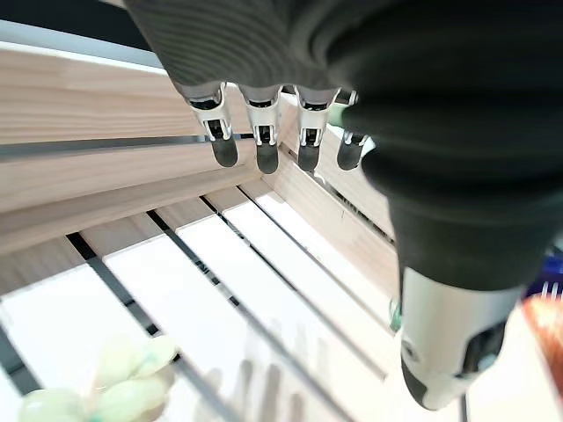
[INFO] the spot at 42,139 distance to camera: 0.19 m.
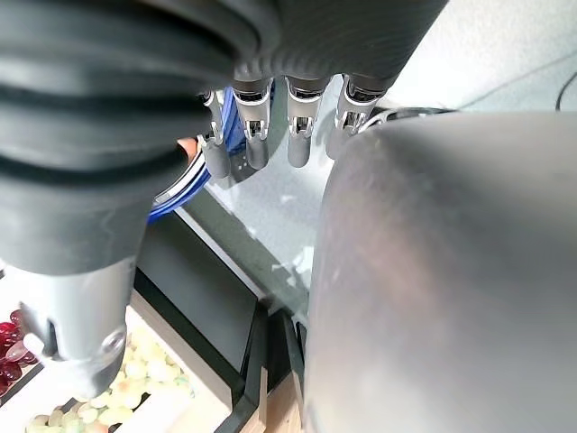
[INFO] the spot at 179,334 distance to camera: 0.38 m.
